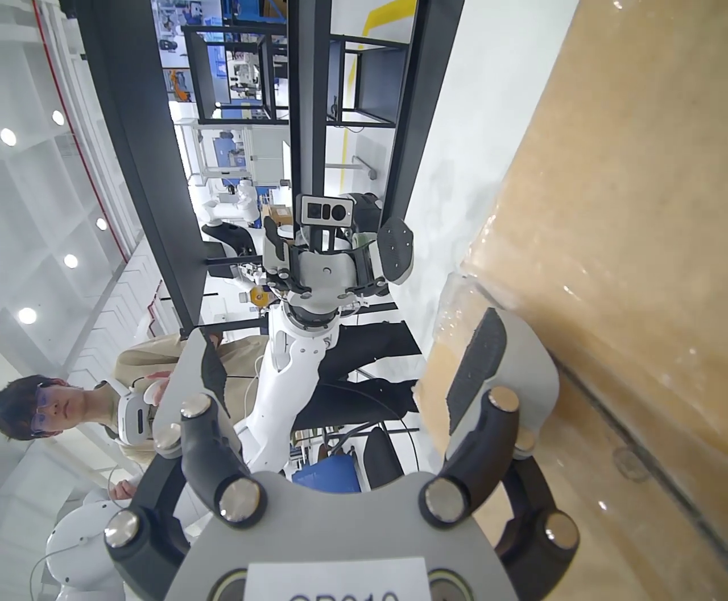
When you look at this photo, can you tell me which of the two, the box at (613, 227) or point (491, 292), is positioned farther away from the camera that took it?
point (491, 292)
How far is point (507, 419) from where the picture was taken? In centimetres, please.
about 6.7 cm
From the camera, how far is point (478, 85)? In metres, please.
about 0.316 m
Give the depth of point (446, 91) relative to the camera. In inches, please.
about 14.5 in
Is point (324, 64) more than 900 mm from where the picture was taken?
no
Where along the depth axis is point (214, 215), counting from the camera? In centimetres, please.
about 138.1 cm
